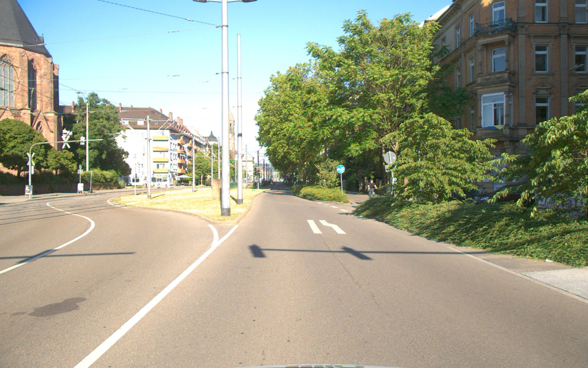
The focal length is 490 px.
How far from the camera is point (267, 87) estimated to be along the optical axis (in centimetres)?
7644

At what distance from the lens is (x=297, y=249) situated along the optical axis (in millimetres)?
11529

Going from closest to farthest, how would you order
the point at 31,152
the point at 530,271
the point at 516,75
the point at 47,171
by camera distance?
the point at 530,271 < the point at 516,75 < the point at 31,152 < the point at 47,171

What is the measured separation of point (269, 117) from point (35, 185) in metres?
31.6

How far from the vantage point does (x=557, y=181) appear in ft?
33.7

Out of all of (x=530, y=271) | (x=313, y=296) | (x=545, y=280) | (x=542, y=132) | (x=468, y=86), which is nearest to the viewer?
(x=313, y=296)

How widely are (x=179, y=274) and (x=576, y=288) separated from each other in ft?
20.6

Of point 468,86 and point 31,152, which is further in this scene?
point 31,152

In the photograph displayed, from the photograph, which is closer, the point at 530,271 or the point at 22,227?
the point at 530,271

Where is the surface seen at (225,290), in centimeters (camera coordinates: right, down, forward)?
(-105, 148, 707)

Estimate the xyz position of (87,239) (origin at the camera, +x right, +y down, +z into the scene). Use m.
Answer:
(-6.00, 1.57, 14.04)

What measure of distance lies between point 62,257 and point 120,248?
1.37m

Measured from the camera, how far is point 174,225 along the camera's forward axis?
1755cm

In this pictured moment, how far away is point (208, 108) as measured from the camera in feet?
98.6

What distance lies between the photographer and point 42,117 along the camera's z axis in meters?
75.9

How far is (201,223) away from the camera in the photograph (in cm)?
1799

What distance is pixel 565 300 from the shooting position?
675 cm

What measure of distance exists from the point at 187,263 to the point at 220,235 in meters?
4.72

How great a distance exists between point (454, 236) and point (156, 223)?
1083 cm

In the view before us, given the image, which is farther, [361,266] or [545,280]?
[361,266]

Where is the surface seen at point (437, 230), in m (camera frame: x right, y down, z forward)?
(3.89, 1.32, 13.85)

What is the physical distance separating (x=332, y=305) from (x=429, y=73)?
40.1 metres

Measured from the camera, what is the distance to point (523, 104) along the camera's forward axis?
3650 centimetres
